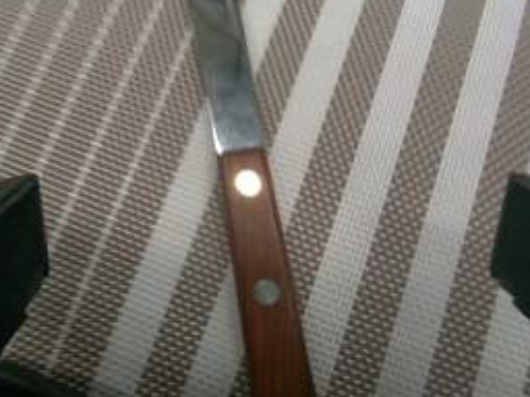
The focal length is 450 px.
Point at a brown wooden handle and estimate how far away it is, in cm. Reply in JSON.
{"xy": [282, 383], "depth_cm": 10.2}
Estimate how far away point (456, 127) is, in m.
0.124
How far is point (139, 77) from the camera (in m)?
0.131
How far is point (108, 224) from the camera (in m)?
0.121
